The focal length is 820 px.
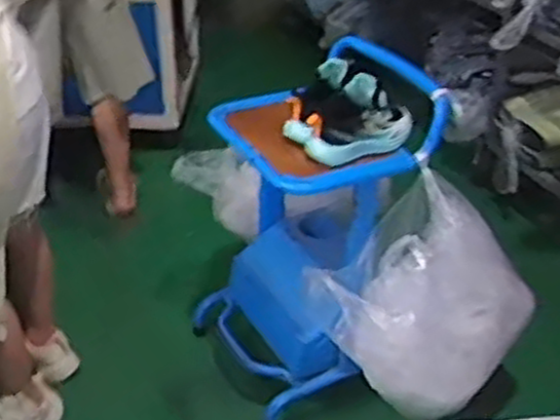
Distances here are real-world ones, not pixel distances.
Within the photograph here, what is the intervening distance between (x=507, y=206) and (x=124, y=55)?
40.83 inches

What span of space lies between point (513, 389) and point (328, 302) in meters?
0.567

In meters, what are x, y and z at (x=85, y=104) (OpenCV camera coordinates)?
(-0.500, -0.272, 2.098)

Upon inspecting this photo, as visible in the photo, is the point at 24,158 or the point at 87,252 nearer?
the point at 24,158

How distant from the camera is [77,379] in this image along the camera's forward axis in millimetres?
1744

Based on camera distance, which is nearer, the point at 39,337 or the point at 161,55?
the point at 39,337

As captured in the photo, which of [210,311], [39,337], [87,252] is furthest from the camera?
[87,252]

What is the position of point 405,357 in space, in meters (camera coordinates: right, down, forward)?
(0.202, 0.239, 1.323)

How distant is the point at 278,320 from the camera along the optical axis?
1581mm

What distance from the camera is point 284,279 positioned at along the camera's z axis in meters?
1.593

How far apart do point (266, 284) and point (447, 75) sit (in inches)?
35.73

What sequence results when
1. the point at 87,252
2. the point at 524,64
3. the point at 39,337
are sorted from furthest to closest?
the point at 87,252 → the point at 524,64 → the point at 39,337

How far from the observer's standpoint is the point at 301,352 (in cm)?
150.8

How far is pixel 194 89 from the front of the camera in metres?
2.484

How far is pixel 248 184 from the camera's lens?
1.748 meters

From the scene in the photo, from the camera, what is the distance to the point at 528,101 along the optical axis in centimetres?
199.8

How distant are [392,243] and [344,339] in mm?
190

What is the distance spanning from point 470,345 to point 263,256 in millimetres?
505

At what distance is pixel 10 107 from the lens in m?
1.319

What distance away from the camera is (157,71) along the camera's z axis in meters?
2.237

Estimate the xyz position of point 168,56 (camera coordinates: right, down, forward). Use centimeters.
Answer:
(-31.8, -43.5, 232.5)

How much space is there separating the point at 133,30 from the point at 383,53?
846mm

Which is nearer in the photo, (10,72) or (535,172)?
(10,72)
